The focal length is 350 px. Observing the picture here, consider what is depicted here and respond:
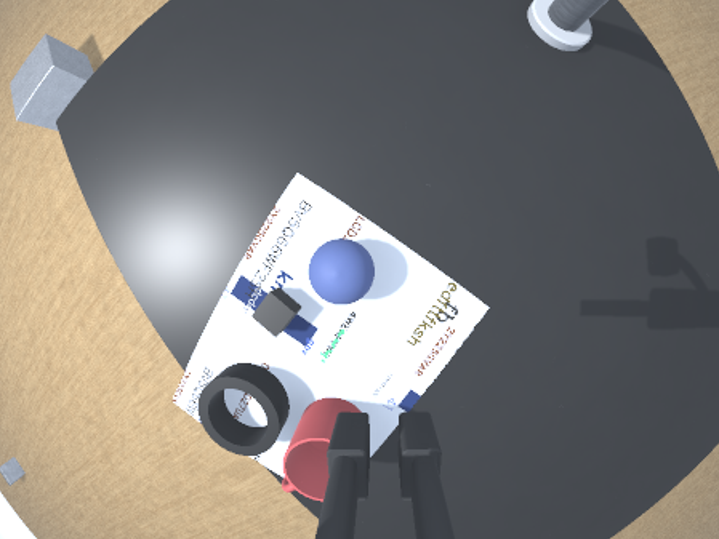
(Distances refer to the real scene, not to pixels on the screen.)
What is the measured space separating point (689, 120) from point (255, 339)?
705 mm

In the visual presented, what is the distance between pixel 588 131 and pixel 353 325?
380mm

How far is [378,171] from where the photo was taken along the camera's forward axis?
37.3 centimetres

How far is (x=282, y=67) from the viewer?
37.1cm

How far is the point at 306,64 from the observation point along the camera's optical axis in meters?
0.369

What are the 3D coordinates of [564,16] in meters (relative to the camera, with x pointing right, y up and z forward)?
(0.235, 0.321, 0.296)

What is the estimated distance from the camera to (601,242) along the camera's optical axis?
0.359 meters

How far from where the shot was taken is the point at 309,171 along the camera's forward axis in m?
0.378

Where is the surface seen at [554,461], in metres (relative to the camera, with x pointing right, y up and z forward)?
(0.275, -0.268, 0.383)

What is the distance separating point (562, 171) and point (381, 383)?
1.098 feet

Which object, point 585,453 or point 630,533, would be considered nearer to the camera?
point 585,453

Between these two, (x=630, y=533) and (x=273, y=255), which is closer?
(x=273, y=255)

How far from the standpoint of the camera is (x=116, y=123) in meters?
0.391

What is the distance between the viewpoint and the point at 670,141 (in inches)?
13.25

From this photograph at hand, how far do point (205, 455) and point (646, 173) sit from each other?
1.854 meters

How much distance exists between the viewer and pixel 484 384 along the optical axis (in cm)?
38.2
